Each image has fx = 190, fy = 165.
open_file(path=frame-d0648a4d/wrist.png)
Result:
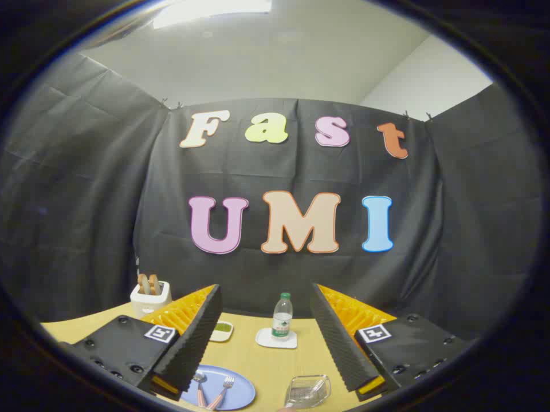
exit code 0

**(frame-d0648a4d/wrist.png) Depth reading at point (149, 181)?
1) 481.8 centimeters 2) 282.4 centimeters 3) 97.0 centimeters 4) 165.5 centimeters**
3)

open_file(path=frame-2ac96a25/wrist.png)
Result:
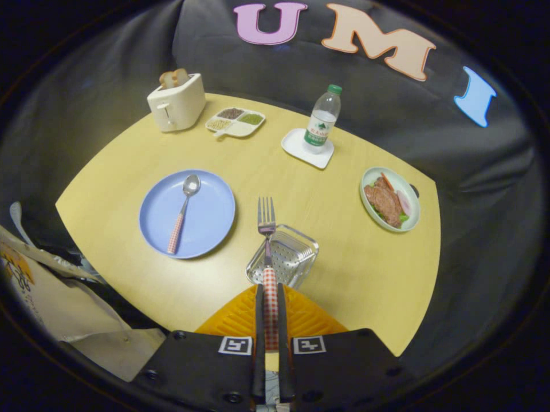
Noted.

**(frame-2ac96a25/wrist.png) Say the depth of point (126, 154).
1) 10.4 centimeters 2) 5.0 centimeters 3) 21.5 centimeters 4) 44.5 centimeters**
4)

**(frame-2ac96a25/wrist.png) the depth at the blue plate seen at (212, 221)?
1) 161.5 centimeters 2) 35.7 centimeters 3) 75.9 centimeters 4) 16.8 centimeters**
2)

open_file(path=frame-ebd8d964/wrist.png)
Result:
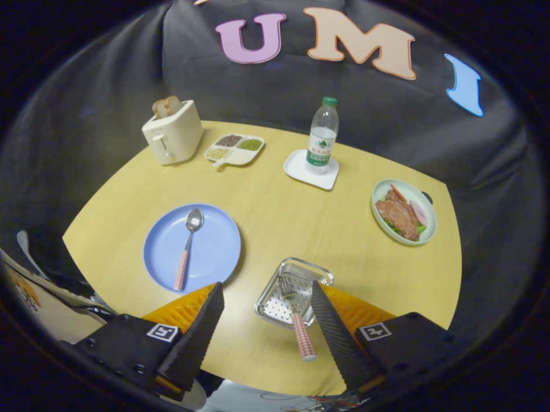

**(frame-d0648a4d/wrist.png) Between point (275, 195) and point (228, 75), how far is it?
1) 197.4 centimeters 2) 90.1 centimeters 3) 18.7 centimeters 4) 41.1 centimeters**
1)

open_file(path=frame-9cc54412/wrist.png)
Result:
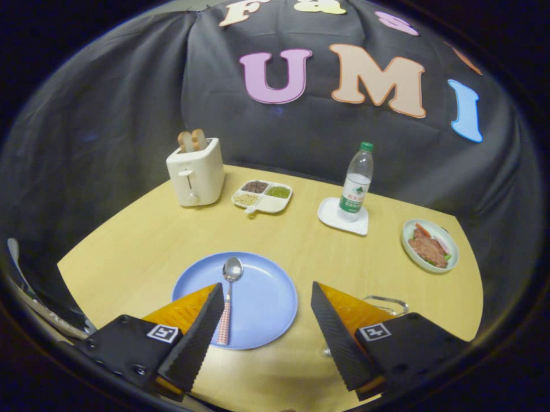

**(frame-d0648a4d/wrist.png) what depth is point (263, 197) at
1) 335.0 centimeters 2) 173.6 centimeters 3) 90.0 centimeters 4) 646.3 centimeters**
3)

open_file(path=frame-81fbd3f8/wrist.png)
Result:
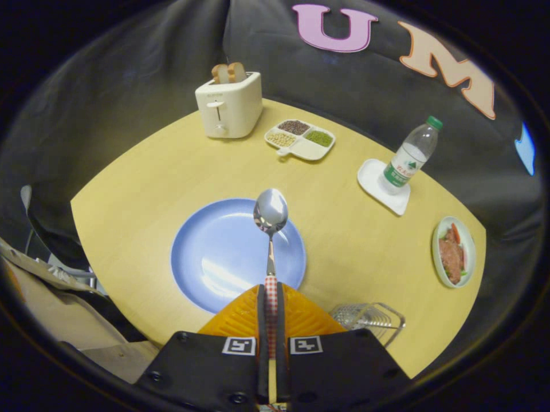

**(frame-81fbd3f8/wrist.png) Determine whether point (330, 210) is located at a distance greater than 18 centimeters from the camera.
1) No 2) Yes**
2)

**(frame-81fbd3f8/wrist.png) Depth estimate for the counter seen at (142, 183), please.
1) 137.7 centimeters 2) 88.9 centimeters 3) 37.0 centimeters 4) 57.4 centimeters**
3)

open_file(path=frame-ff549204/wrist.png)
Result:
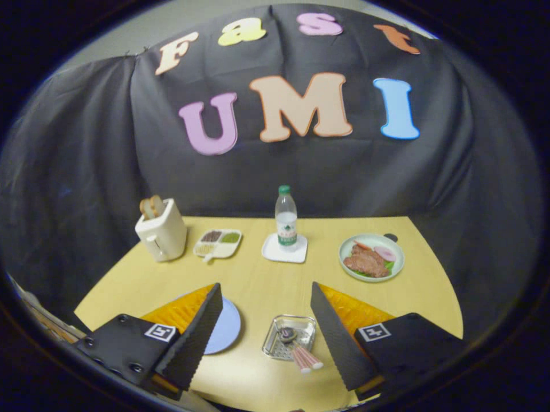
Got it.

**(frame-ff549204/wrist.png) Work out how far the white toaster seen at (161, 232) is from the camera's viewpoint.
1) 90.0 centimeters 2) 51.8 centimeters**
2)

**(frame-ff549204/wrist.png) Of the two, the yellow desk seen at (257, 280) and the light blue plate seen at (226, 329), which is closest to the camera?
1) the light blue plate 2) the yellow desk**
1)

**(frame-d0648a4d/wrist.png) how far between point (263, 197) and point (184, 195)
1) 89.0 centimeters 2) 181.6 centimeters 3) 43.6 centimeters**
3)

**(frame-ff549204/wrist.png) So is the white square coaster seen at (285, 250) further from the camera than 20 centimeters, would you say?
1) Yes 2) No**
1)

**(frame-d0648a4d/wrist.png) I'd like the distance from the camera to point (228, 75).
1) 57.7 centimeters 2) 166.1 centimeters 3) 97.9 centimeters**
2)

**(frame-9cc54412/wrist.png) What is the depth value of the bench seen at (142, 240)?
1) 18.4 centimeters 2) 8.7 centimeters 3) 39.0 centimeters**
3)

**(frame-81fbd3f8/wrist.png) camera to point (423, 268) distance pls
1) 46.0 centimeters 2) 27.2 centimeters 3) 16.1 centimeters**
2)

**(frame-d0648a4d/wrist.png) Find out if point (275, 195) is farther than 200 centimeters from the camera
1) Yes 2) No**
2)

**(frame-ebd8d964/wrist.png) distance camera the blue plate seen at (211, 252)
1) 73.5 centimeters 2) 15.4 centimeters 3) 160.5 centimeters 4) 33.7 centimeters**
4)

